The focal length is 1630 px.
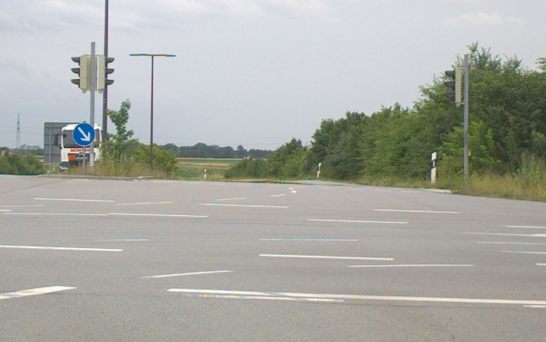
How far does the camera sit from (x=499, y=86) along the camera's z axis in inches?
1960

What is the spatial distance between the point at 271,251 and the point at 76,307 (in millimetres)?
6016

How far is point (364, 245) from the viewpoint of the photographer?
19.6 metres

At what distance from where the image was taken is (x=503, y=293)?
14859 mm

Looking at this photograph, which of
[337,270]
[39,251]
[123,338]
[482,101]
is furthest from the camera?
[482,101]

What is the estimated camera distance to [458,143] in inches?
2140

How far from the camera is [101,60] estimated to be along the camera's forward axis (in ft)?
144

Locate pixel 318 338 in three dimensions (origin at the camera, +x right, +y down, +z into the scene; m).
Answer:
(0.32, 1.18, 11.56)

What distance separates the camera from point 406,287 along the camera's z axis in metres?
15.2

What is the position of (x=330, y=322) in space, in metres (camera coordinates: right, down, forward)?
(0.44, 1.15, 12.55)

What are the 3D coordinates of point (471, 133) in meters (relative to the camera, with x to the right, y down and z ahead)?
(5.96, -1.12, 49.17)

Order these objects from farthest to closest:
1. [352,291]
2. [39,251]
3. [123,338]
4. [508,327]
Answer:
[39,251] → [352,291] → [508,327] → [123,338]

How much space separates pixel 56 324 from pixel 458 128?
43.4 m

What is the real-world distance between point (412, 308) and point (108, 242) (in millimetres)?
6295

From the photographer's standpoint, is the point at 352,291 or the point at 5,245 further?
the point at 5,245

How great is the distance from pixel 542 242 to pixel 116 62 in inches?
950

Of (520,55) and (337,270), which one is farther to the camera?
(520,55)

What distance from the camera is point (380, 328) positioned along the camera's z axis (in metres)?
12.3

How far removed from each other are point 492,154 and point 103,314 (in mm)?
36801

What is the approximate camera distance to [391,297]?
47.0 feet

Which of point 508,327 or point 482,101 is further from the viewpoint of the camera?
point 482,101

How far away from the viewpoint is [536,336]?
12.1 metres

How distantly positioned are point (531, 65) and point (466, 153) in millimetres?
3733
